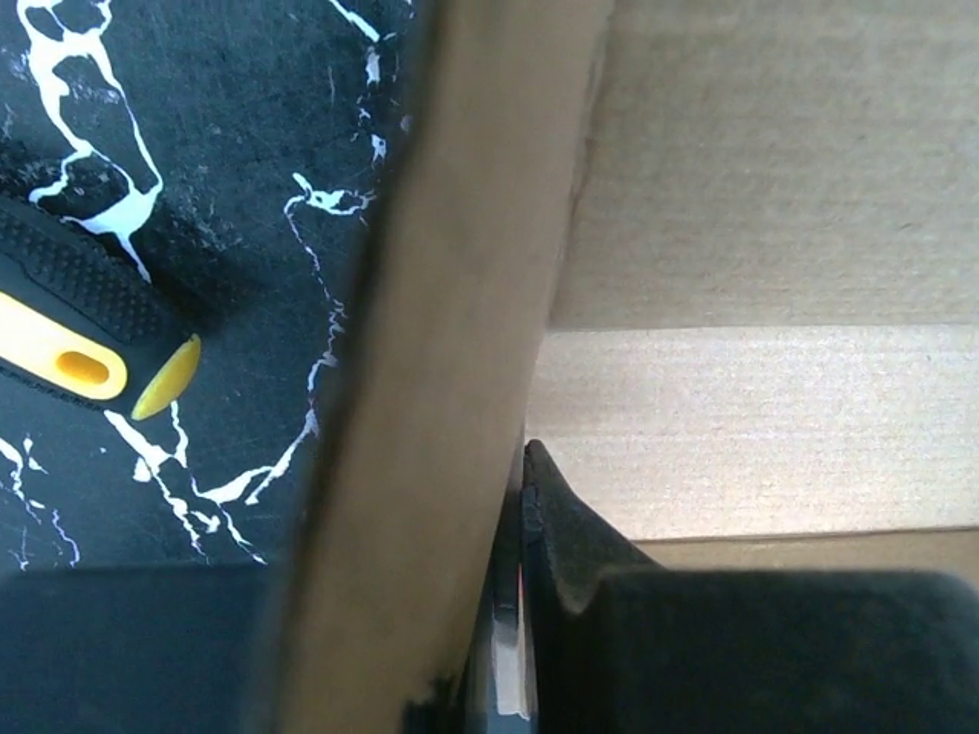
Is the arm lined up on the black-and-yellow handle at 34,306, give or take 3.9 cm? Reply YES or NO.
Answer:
NO
